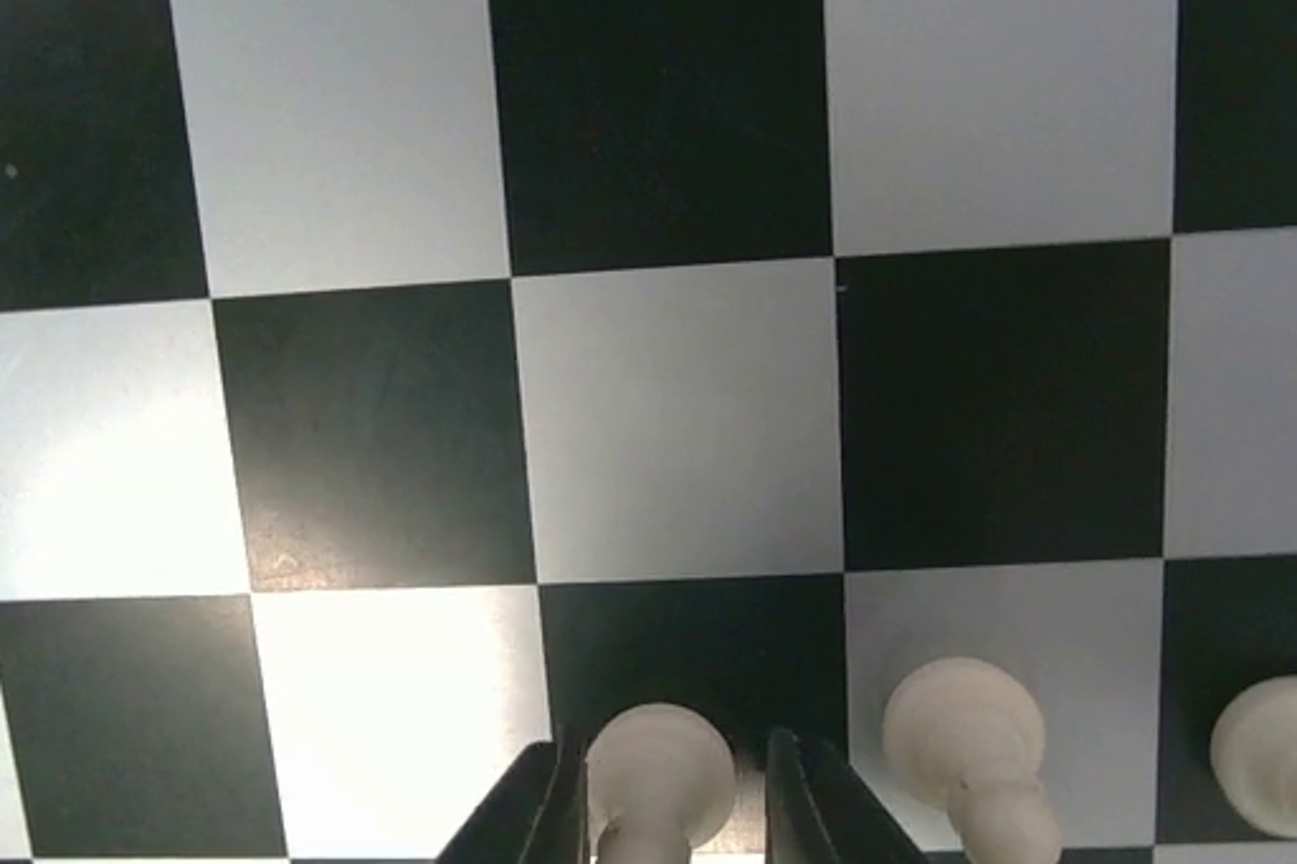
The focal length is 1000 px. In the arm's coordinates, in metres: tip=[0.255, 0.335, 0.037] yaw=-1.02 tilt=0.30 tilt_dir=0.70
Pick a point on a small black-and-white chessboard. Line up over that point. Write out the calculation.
Small black-and-white chessboard: at (464, 295)
Spot straight below the gripper: (677, 788)
Offset right in the picture: about -0.021 m
Offset up in the picture: about 0.047 m
Picture right, in the arm's axes = (cos(yaw), sin(yaw)) = (cos(-1.02), sin(-1.02)) = (0.523, -0.852)
Picture up, in the arm's axes = (-sin(yaw), cos(yaw)) = (0.852, 0.523)
Move = offset right * picture right + offset up * picture up = -0.021 * (0.523, -0.852) + 0.047 * (0.852, 0.523) = (0.029, 0.042) m
New position = tip + move = (0.255, 0.335) + (0.029, 0.042) = (0.284, 0.377) m
Distance to move = sqrt(0.029^2 + 0.042^2) = 0.051 m
Lined up before the move (within 0.02 m)? 0.051 >= 0.02, so no
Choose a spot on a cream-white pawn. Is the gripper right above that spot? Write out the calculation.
Cream-white pawn: at (966, 733)
Spot straight below the gripper: (677, 788)
Offset right in the picture: about 0.027 m
Offset up in the picture: about 0.006 m
Picture right, in the arm's axes = (cos(yaw), sin(yaw)) = (cos(-1.02), sin(-1.02)) = (0.523, -0.852)
Picture up, in the arm's axes = (-sin(yaw), cos(yaw)) = (0.852, 0.523)
Move = offset right * picture right + offset up * picture up = 0.027 * (0.523, -0.852) + 0.006 * (0.852, 0.523) = (0.019, -0.020) m
New position = tip + move = (0.255, 0.335) + (0.019, -0.020) = (0.274, 0.315) m
Distance to move = sqrt(0.019^2 + (-0.020)^2) = 0.028 m
Lined up (within 0.02 m)? 0.028 >= 0.02, so no
